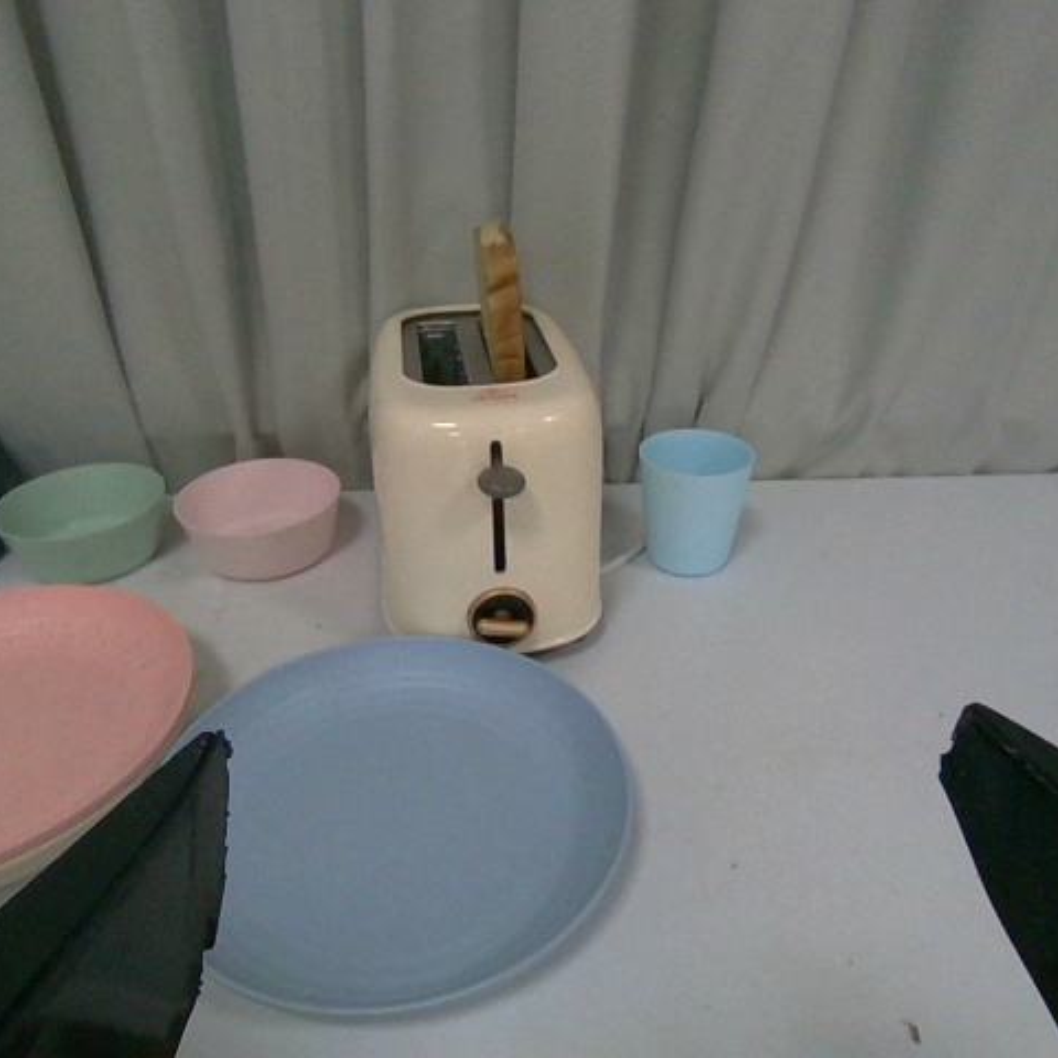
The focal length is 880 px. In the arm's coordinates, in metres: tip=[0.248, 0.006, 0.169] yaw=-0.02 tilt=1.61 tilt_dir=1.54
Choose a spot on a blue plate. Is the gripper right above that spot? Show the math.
Blue plate: pixel (404, 816)
Where the gripper would land: below the picture
Gap right in the picture ≈ -0.053 m
Gap up in the picture ≈ 0.237 m
Picture right, in the arm's axes = (cos(yaw), sin(yaw)) = (cos(-0.02), sin(-0.02)) = (1.000, -0.020)
Picture up, in the arm's axes = (-sin(yaw), cos(yaw)) = (0.020, 1.000)
Move = gap right × picture right + gap up × picture up = -0.053 × (1.000, -0.020) + 0.237 × (0.020, 1.000) = (-0.048, 0.238) m
New position = tip + move = (0.248, 0.006) + (-0.048, 0.238) = (0.200, 0.244) m
Distance to move = √((-0.048)² + 0.238²) = 0.243 m
Lined up (within 0.02 m)? 0.243 ≥ 0.02, so no
